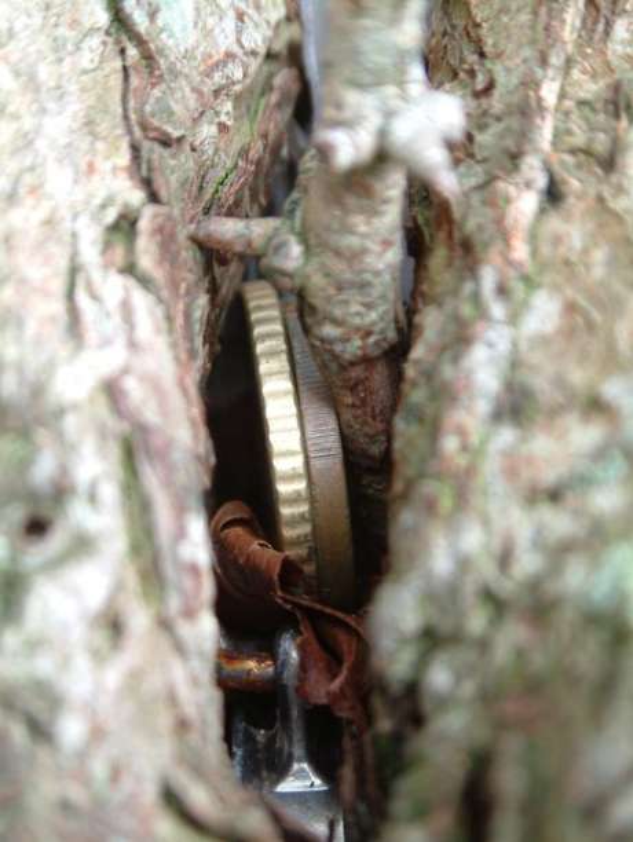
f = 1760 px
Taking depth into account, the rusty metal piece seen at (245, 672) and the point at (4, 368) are 1.3 inches apart.
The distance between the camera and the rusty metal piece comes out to 5.2 inches.
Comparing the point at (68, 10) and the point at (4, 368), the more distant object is the point at (68, 10).
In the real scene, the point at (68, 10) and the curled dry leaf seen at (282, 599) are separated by 1.9 inches, point to point.
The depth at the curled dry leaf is 5.2 inches.
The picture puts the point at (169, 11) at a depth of 5.5 inches.
